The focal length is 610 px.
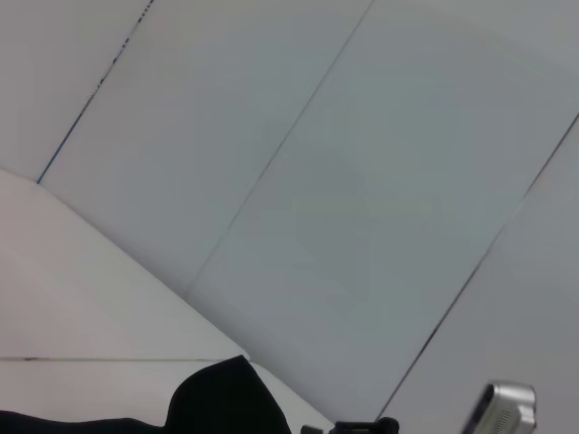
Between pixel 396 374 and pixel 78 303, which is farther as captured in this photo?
pixel 396 374

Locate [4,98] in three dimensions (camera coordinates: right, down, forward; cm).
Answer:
(-48.5, -20.2, 105.9)

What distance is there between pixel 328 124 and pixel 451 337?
0.390 m

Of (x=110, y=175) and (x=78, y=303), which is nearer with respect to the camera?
(x=78, y=303)

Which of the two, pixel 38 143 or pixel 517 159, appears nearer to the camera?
pixel 517 159

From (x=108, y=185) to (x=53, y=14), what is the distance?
0.997ft

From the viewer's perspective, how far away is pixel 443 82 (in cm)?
96.8

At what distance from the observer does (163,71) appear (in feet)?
3.760

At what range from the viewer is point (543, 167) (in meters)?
0.896

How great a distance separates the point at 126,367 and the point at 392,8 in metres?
0.711

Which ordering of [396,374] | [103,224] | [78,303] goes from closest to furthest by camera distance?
[78,303] < [396,374] < [103,224]

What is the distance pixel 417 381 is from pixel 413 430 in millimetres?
69

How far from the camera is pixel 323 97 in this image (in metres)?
1.032

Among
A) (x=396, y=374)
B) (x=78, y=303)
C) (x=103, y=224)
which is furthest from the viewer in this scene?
(x=103, y=224)

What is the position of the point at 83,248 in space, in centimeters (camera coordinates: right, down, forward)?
(-32.0, 5.0, 95.8)

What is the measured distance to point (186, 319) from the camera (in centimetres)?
93.6

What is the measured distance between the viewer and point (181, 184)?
1094 millimetres

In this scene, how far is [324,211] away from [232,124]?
0.774 feet

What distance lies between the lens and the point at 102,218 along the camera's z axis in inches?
44.61

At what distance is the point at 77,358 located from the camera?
59.1cm

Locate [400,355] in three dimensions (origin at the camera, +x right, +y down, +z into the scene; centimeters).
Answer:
(16.3, 20.5, 90.6)

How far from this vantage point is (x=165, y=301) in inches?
37.87

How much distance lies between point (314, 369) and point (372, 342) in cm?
10.0
